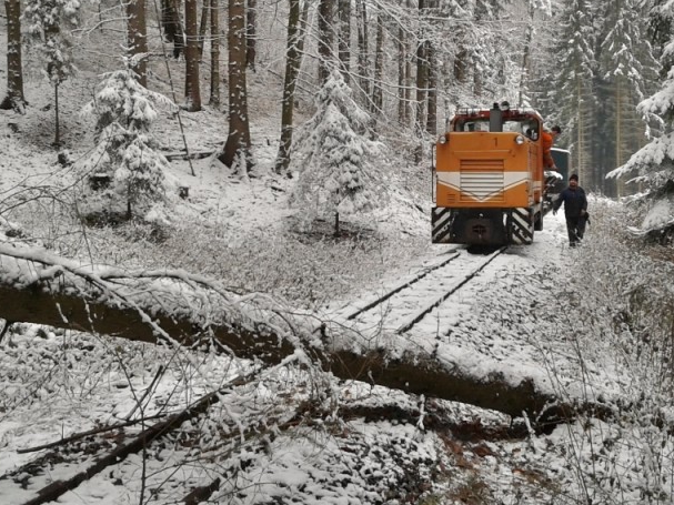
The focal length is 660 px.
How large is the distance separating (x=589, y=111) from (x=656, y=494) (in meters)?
42.6

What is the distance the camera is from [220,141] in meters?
18.2

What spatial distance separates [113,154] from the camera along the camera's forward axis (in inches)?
461

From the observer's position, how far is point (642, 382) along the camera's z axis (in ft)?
17.5

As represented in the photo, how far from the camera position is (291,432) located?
16.7 ft

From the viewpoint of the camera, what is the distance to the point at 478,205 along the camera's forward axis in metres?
13.9

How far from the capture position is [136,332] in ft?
14.3

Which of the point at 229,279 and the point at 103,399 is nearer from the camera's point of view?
the point at 103,399

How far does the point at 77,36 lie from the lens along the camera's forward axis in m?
14.6

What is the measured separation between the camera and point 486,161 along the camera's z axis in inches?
545

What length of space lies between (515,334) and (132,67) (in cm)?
857

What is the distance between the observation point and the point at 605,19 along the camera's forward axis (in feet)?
128

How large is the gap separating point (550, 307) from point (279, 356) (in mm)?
6100

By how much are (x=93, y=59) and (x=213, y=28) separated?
4299 millimetres

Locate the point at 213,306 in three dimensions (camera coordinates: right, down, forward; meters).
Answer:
(-0.83, 0.36, 4.52)

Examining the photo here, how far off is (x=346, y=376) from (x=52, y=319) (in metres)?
2.37

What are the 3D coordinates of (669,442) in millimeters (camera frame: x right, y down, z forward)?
(2562, 1448, 5204)

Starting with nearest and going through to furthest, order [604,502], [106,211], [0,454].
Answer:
1. [604,502]
2. [0,454]
3. [106,211]

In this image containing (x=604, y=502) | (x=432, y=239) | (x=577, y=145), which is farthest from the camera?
(x=577, y=145)

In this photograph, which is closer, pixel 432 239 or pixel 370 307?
pixel 370 307

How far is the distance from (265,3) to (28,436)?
1709cm

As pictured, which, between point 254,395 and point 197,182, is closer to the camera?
point 254,395

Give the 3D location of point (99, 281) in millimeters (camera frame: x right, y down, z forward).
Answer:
(-1434, 164, 4031)
